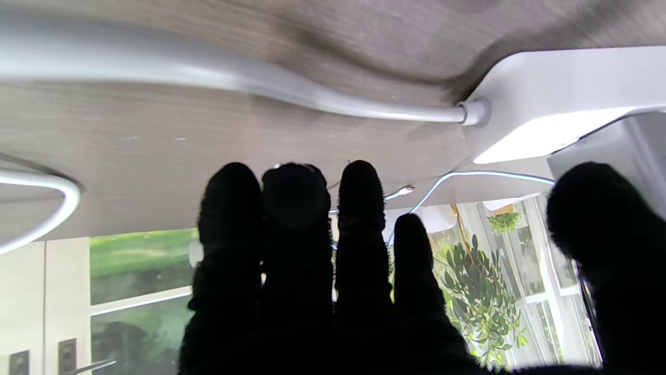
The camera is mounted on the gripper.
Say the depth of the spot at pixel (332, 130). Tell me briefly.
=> Maybe 5.9 inches.
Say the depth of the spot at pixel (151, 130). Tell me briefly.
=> Maybe 4.7 inches.
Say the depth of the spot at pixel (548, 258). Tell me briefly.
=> Maybe 32.3 inches.
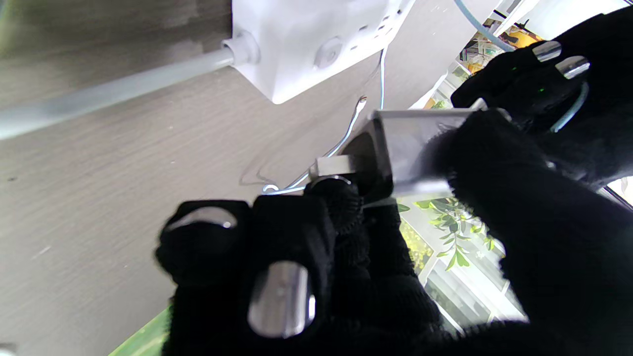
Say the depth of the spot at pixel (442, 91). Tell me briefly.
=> Maybe 32.8 inches.
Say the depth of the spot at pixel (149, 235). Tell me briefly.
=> Maybe 7.9 inches.
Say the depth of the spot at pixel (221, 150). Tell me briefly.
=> Maybe 7.6 inches.
